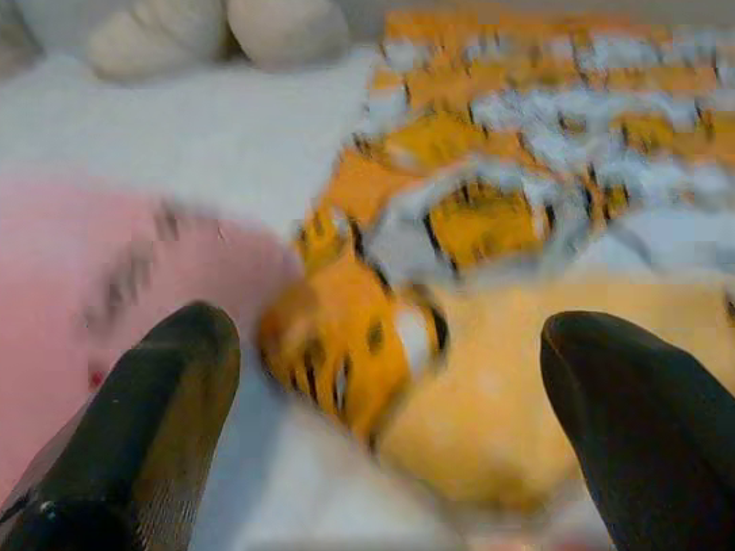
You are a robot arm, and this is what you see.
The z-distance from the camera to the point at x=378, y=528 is 8.7 inches.
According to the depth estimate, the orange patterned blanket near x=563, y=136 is 21.9 inches from the camera.
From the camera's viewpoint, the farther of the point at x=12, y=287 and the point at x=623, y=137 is the point at x=623, y=137.
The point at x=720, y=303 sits 10.9 inches from the camera.
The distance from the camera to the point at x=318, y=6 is 34.1 inches.
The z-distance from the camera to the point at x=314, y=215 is 17.8 inches.
